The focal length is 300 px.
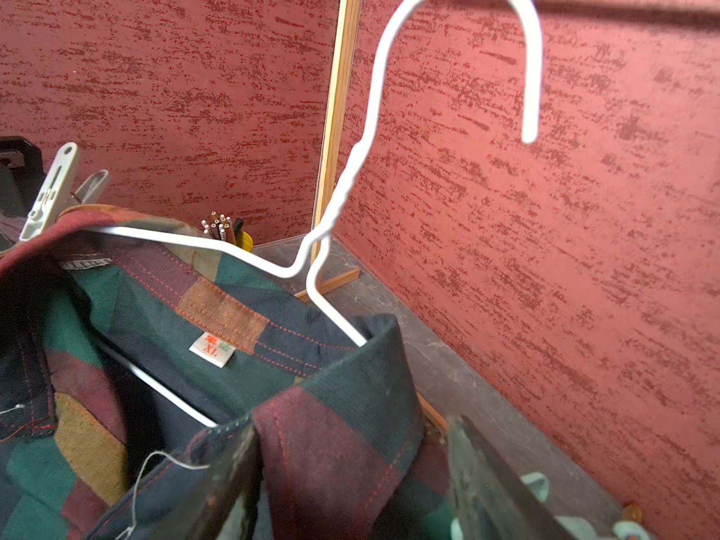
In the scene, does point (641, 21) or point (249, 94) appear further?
point (249, 94)

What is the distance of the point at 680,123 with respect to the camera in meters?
0.333

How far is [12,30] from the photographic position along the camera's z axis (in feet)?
1.250

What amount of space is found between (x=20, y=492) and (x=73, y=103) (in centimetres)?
53.5

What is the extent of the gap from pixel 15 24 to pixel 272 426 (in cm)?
62.1

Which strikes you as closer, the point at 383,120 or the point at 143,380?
the point at 143,380

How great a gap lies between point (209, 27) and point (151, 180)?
27.9 cm

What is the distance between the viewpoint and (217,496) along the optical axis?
0.063 metres

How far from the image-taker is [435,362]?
0.604 meters

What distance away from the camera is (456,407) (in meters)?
0.539

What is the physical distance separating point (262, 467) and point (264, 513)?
0.020 m

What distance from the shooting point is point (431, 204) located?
1.996ft

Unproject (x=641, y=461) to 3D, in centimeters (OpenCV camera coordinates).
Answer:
(39.8, 25.3, 44.3)

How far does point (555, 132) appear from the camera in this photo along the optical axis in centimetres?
41.9

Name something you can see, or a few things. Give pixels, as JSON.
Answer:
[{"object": "mint clothespin", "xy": [573, 523]}, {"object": "wire hanger", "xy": [375, 93]}]

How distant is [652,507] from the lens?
447mm

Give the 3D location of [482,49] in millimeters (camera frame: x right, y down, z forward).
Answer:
(188, -316, 464)

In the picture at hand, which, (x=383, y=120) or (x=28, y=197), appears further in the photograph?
(x=383, y=120)
